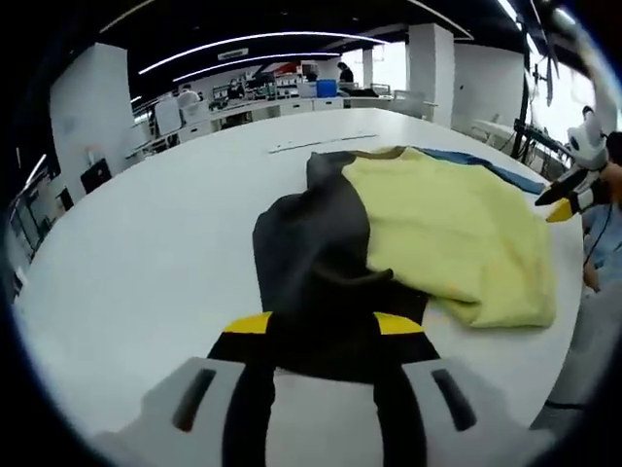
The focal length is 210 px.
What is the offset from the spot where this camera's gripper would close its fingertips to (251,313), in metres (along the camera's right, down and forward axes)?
(-0.048, 0.012, 0.011)

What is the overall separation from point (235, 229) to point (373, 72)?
6632 mm

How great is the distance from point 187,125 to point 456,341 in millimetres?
2469

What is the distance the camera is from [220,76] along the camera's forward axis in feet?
14.87

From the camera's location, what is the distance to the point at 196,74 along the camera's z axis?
13.541 ft

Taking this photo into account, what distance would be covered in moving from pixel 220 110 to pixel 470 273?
531.2 centimetres

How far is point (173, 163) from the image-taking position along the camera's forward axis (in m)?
0.49

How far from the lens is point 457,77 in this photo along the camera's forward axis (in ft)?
10.12

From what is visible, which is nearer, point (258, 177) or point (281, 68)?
point (258, 177)

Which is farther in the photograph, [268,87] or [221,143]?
[268,87]

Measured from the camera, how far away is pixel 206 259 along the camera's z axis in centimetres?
18.1

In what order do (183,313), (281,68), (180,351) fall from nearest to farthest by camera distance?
(180,351), (183,313), (281,68)

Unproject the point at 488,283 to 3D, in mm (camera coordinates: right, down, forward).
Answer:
(149, 49, 131)

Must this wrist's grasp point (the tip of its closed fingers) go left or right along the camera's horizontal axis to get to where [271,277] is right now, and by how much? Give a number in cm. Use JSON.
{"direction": "left", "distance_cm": 3.3}

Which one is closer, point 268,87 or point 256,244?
point 256,244

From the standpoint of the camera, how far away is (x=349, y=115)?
31.47 inches

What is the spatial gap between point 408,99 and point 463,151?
266.4 cm

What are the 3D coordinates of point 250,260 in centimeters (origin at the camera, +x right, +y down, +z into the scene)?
(-6.4, 2.9, 17.9)

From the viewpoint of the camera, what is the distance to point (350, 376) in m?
0.10

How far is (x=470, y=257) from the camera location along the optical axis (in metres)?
0.15

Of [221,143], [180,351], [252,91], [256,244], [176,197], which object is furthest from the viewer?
[252,91]

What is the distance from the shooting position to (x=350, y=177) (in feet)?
0.93

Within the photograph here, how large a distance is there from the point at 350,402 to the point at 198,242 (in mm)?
209

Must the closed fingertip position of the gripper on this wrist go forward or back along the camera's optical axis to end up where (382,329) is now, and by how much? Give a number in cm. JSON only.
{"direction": "back", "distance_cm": 3.3}

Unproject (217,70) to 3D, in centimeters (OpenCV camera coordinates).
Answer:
(-320.6, -491.5, 435.3)

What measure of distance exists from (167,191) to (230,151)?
211 mm

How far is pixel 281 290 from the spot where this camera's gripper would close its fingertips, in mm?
26
